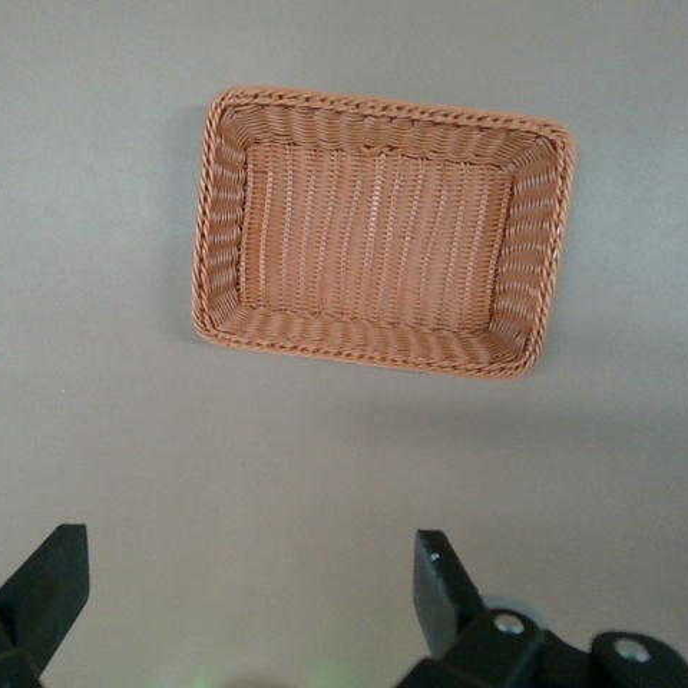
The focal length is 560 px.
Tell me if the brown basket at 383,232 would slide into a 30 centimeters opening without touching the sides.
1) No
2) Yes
2
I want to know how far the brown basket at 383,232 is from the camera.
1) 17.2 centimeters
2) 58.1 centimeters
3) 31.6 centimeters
2
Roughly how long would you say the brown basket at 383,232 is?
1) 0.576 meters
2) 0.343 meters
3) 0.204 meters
2
